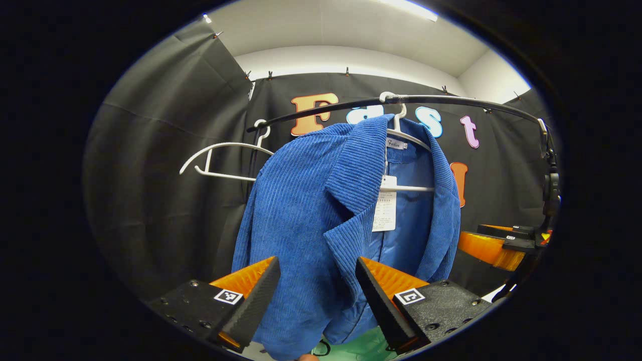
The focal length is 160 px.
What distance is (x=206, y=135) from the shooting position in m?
0.591

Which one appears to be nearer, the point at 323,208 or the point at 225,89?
the point at 323,208

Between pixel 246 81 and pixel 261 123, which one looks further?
pixel 246 81

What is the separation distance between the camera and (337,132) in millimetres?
188

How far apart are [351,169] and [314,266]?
0.128 metres

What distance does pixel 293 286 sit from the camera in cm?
14.5

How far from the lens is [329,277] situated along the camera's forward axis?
0.162 m

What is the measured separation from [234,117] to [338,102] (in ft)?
2.058

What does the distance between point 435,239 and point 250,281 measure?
0.918 feet

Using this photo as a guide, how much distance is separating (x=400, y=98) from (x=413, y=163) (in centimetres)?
13.8

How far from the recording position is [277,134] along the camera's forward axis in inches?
34.41

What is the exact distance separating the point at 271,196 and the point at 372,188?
0.107 meters

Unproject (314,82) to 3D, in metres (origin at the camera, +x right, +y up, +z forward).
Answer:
(-0.033, 0.744, 0.858)

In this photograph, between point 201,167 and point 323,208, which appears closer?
point 323,208

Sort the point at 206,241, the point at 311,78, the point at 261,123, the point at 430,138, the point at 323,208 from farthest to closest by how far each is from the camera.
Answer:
the point at 311,78 → the point at 206,241 → the point at 261,123 → the point at 430,138 → the point at 323,208

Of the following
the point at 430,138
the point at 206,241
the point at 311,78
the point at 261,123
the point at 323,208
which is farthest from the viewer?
the point at 311,78

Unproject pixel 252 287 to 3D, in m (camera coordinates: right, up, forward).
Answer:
(-0.046, -0.081, 0.080)

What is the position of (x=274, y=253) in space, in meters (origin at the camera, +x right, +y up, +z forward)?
(-0.046, -0.082, 0.144)

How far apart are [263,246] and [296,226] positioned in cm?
4.2

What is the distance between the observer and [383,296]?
0.068 m

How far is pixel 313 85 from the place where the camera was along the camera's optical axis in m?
0.856

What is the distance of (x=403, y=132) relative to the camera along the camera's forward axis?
23.8 cm

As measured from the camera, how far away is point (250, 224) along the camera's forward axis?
17.7 centimetres
